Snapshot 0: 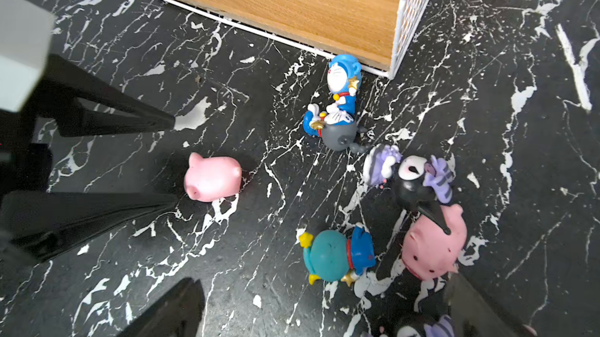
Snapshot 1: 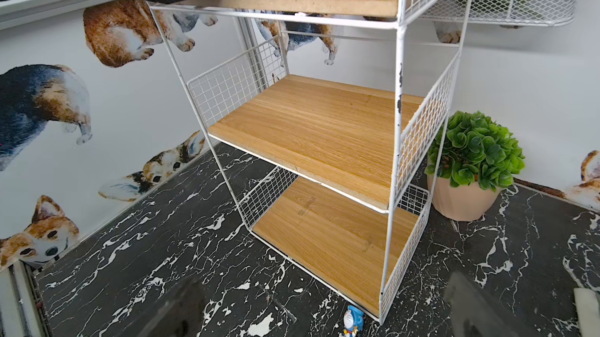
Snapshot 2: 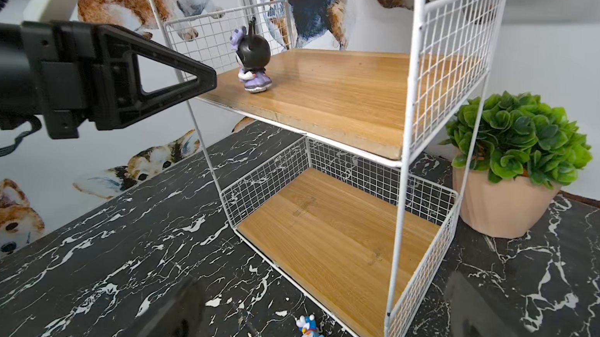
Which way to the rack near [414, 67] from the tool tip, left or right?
Right.

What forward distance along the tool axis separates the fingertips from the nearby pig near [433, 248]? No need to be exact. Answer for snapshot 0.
5cm.

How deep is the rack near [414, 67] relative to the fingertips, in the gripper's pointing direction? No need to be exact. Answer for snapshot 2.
6cm.

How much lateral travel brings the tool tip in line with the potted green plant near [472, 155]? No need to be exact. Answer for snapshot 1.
Right 22cm.

